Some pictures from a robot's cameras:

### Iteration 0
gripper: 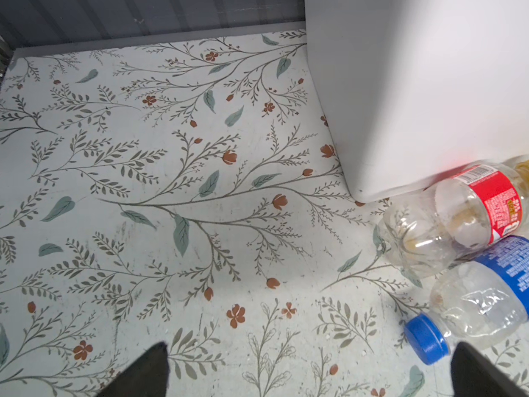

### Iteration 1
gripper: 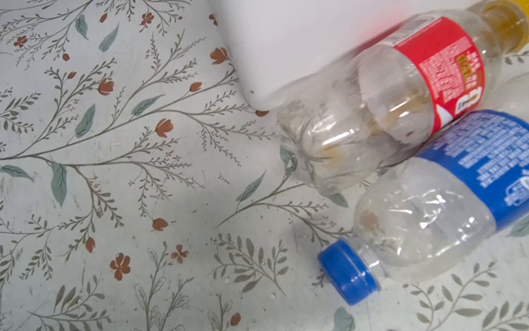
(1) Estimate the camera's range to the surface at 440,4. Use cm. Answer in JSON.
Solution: {"result_cm": 20}
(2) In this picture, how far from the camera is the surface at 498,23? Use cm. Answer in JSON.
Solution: {"result_cm": 20}
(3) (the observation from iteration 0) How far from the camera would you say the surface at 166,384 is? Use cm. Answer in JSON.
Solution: {"result_cm": 10}
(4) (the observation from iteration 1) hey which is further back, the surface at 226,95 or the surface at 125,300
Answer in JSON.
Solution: {"result": "surface at 226,95"}
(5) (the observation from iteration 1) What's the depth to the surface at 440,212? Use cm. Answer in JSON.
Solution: {"result_cm": 15}
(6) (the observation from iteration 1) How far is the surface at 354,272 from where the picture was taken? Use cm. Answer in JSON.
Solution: {"result_cm": 16}
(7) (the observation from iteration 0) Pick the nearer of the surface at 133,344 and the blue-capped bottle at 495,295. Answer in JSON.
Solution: {"result": "blue-capped bottle at 495,295"}
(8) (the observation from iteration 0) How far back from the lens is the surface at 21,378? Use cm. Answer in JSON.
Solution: {"result_cm": 26}
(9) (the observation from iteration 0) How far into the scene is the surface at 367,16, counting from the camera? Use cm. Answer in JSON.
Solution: {"result_cm": 14}
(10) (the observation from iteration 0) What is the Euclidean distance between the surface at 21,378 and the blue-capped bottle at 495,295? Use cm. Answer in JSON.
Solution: {"result_cm": 37}
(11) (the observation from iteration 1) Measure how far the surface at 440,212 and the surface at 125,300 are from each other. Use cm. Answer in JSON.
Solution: {"result_cm": 20}
